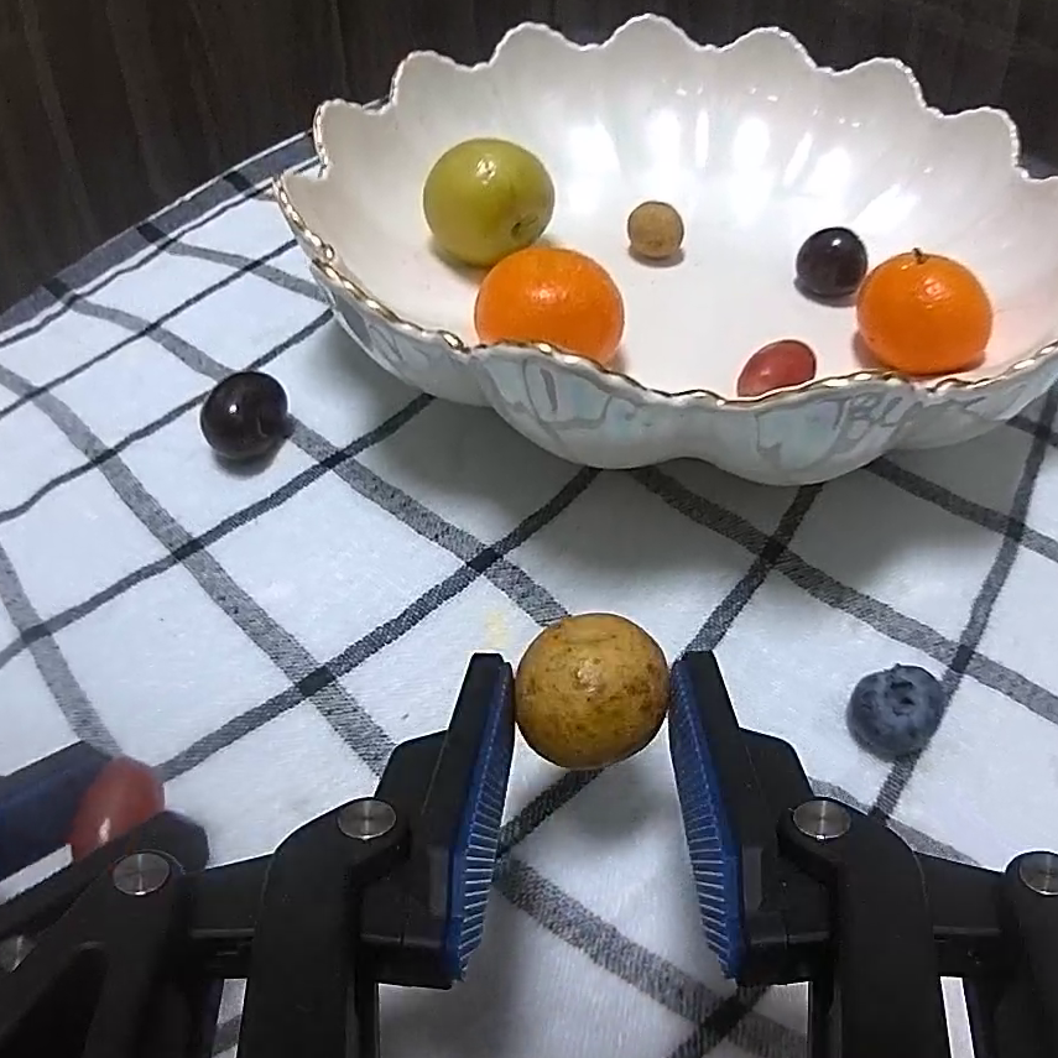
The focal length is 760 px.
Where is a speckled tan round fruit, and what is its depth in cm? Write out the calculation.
Pixel: (590, 698)
Edge pixels: (591, 614), (591, 769)
Span in the image = 769 - 614 = 155 px
Real span: about 2.5 cm
Distance from the camera = focal length * real span / span in the image = 760 * 2.5 / 155 = 12.3 cm
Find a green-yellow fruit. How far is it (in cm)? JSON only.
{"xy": [488, 196], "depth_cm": 25.2}
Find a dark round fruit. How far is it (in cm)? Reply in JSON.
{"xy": [246, 413], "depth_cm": 21.2}
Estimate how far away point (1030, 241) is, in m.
0.241
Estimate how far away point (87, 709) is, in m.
0.160
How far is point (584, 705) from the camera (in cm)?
11.3
